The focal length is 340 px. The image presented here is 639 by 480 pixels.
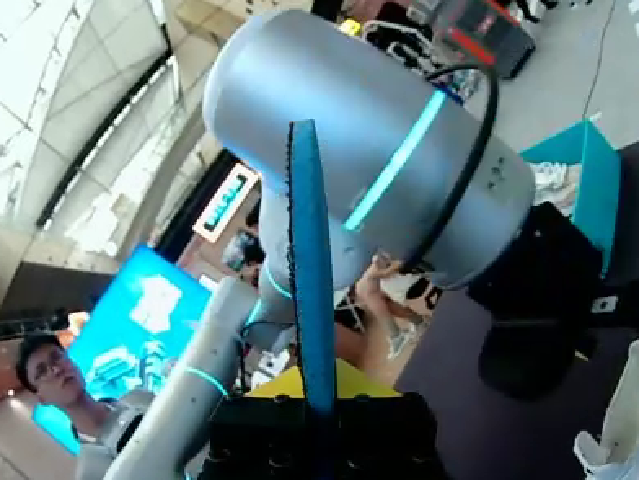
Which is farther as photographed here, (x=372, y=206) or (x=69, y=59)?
(x=69, y=59)

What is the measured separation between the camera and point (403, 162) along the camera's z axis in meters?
0.15

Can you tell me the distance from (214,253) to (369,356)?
4843mm

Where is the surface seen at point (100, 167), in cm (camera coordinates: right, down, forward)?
(-369.9, -120.6, 485.2)

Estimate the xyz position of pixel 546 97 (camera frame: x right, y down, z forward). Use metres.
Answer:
(2.046, -1.280, 2.405)

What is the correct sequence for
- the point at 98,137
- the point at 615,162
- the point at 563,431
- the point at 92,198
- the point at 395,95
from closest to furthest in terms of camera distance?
the point at 395,95
the point at 563,431
the point at 615,162
the point at 98,137
the point at 92,198

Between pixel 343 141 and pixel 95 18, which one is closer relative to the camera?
pixel 343 141

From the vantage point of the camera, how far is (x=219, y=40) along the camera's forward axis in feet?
17.15

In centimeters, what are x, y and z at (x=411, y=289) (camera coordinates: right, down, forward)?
(57.7, 31.3, 208.9)

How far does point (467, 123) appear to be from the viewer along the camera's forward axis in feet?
0.49

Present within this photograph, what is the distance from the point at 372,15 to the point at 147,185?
17.543 feet

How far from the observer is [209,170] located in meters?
7.03

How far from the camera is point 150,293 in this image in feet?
4.62

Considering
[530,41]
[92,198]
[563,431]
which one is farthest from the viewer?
[92,198]

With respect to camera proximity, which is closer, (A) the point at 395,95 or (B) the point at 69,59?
(A) the point at 395,95

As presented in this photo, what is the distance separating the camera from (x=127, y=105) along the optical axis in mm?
4797

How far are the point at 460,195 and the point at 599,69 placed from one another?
2.92 meters

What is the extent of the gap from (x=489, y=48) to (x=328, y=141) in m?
4.13

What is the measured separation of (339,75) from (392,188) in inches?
2.27

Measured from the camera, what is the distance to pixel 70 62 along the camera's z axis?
3232 mm

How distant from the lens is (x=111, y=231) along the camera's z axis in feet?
18.30

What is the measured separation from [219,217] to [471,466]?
22.780 feet

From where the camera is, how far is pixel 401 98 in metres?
0.15
